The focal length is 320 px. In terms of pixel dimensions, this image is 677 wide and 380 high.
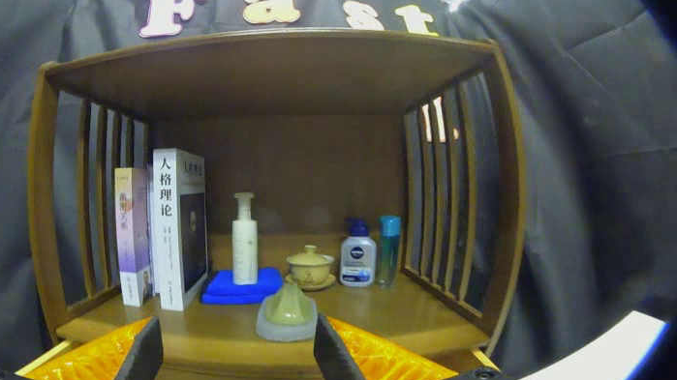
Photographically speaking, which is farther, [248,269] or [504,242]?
[248,269]

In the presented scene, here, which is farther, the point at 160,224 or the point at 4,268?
the point at 4,268

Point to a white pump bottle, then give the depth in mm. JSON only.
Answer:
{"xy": [246, 241], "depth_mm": 496}

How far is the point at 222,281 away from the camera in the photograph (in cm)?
46.2

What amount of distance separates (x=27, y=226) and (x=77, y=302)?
1.820 feet

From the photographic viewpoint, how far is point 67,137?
0.690 m

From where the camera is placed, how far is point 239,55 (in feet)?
1.014

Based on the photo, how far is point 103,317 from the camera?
0.304 m

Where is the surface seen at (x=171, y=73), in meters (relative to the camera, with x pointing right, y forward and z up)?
(-0.195, 0.328, 0.170)

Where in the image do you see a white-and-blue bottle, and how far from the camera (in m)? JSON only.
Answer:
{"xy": [358, 258], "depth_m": 0.529}

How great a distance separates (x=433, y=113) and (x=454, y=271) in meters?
0.282

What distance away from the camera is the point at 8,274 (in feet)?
1.485

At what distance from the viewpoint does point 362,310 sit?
1.410 ft

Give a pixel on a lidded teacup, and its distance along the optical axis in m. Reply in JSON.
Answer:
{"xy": [310, 269], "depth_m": 0.494}

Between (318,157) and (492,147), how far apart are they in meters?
0.818

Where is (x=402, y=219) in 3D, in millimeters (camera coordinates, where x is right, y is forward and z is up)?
(132, 634, -65)

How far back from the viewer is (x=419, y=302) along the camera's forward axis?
1.499ft

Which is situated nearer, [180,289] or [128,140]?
[180,289]

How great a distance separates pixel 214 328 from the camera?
341 mm

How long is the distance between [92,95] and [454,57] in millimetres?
494

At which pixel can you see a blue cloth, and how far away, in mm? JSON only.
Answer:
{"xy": [226, 288], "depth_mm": 436}
